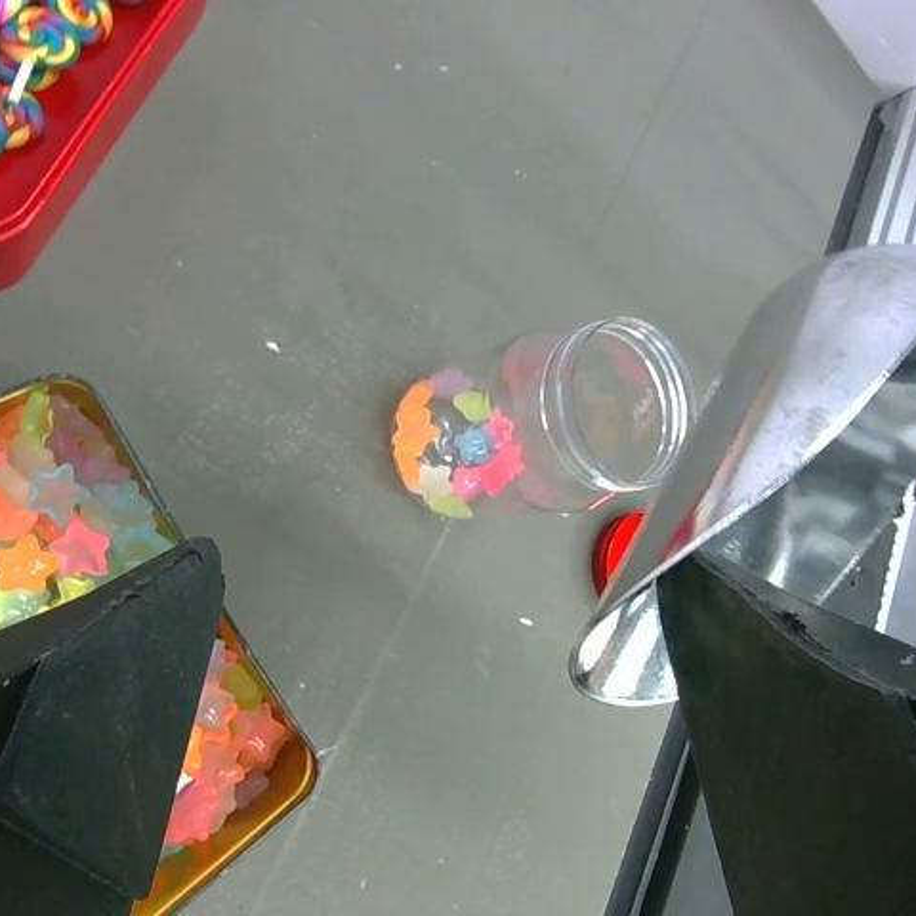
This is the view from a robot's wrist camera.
1. How far must the end effector move forward until its tips are level with the shiny metal scoop? Tell me briefly.
0.008 metres from the fingertips.
2. does the gripper's pointing line pass within 0.04 metres of the shiny metal scoop
No.
